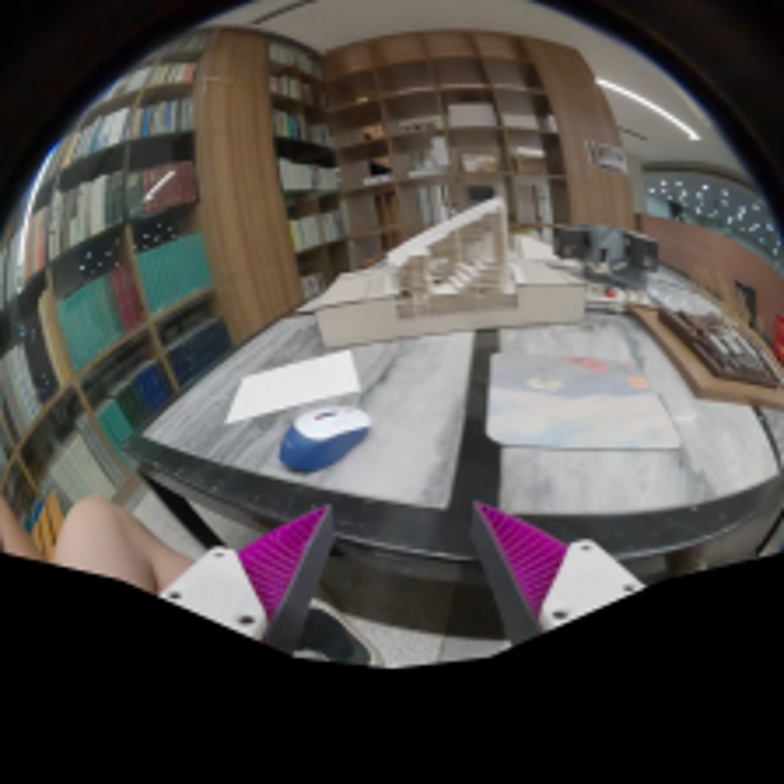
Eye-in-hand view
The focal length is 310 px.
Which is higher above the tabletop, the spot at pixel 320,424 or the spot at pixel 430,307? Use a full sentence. Of the spot at pixel 320,424 and the spot at pixel 430,307, the spot at pixel 430,307 is higher.
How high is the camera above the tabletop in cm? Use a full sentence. The lens's height over the tabletop is 21.8 centimeters.
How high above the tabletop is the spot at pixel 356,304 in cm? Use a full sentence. The spot at pixel 356,304 is 8.1 centimeters above the tabletop.
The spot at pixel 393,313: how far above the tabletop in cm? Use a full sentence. Measured up from the tabletop, the spot at pixel 393,313 is at 5.4 centimeters.
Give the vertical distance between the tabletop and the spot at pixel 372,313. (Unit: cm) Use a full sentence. The spot at pixel 372,313 is 5.9 centimeters above the tabletop.
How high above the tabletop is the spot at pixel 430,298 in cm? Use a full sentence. The spot at pixel 430,298 is 7.4 centimeters above the tabletop.
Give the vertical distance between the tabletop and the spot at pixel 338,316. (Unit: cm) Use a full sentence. Relative to the tabletop, the height of the spot at pixel 338,316 is 6.4 centimeters.
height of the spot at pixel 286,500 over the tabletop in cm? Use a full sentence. Measured up from the tabletop, the spot at pixel 286,500 is at 0.0 centimeters.
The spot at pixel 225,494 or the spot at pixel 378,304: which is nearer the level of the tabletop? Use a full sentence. Of the spot at pixel 225,494 and the spot at pixel 378,304, the spot at pixel 225,494 is lower.
